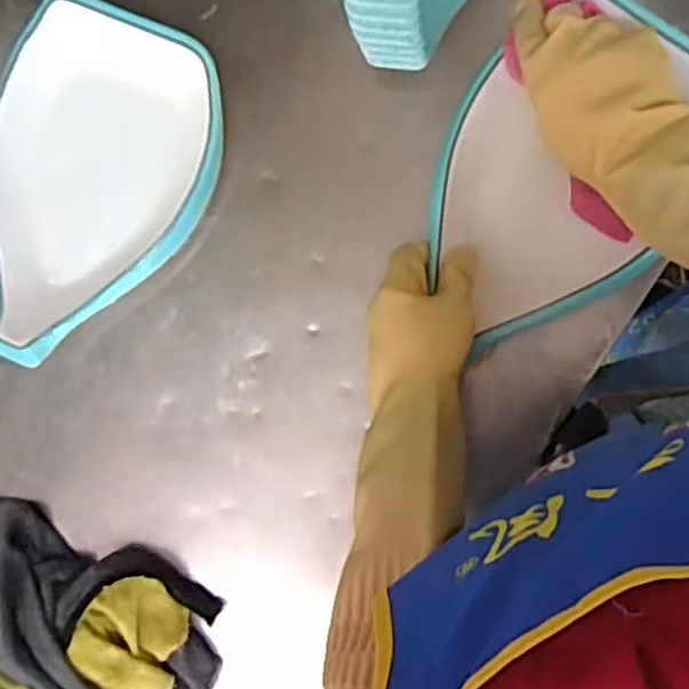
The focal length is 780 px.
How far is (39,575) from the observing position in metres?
0.61

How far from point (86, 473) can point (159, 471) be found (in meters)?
0.06

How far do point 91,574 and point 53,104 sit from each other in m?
0.35

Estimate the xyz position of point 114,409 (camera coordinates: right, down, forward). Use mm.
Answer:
(-177, 51, 618)

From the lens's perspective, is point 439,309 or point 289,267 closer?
point 439,309

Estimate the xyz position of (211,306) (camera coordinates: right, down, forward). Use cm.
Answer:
(-9.9, -2.8, 60.0)

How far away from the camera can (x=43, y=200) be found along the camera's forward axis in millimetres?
611

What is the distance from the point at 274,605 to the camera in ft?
1.96

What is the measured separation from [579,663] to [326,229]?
16.69 inches

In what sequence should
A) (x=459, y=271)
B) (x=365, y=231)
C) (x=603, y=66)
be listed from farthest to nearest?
1. (x=365, y=231)
2. (x=459, y=271)
3. (x=603, y=66)

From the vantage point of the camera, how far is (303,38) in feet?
1.95

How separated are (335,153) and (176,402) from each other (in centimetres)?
22.5

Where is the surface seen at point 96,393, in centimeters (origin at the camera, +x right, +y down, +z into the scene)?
(-19.1, 3.9, 61.9)

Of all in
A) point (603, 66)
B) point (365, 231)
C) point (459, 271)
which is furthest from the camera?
point (365, 231)

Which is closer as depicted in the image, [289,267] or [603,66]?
[603,66]

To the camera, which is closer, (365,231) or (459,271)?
(459,271)

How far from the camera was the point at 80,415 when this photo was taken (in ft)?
2.04

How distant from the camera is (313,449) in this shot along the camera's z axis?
58.8 centimetres

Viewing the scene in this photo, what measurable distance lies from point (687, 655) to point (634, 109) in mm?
333

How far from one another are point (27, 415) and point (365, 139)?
0.34m

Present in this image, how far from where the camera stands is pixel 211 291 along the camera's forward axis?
60.0 centimetres

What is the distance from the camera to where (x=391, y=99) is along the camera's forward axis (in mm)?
582

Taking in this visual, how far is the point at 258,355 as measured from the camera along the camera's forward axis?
22.98 inches
